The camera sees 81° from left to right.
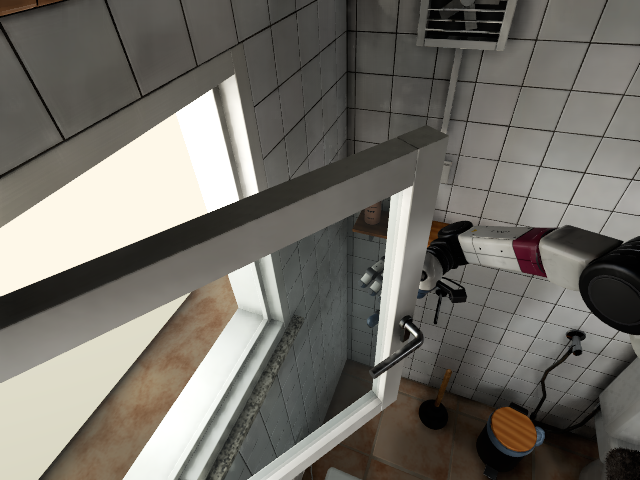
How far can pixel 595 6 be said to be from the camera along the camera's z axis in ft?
2.436

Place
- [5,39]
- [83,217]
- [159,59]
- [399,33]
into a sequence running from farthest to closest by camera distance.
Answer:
[83,217], [399,33], [159,59], [5,39]

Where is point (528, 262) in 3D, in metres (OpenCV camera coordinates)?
(0.315, 0.034, 0.564)

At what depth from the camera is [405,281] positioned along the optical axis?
521 mm

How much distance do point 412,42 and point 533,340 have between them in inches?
45.45

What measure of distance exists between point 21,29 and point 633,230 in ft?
4.250

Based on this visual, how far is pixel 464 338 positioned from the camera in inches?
61.04

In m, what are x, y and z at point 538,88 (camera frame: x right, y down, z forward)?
(0.510, -0.354, 0.871)

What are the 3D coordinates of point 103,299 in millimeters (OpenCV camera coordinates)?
(-154, 42, 265)

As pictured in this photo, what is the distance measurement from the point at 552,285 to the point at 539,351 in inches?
14.48

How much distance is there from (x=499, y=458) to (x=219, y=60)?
1.745 meters

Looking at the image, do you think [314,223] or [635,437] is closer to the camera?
[314,223]

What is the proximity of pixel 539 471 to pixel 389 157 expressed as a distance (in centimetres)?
184.5

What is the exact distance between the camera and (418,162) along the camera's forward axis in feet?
1.268

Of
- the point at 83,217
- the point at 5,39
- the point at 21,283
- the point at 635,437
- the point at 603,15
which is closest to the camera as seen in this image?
the point at 5,39

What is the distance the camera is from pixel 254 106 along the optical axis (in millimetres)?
625

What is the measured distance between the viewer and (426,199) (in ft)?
1.425

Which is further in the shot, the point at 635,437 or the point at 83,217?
the point at 83,217

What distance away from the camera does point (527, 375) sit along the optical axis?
5.097 ft

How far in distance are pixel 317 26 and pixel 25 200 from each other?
0.666m

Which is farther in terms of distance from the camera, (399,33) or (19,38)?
(399,33)

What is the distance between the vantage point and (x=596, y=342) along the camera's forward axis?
51.21 inches

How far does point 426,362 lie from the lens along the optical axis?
1.767m
